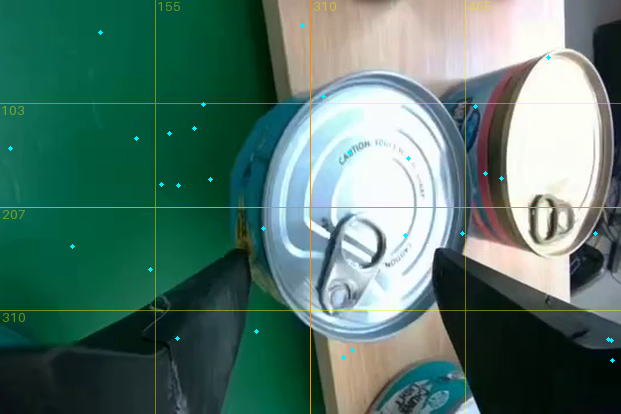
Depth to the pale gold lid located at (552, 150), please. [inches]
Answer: 6.0 inches.
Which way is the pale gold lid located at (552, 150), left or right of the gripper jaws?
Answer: Right.
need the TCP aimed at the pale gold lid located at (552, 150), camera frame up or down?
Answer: Up.
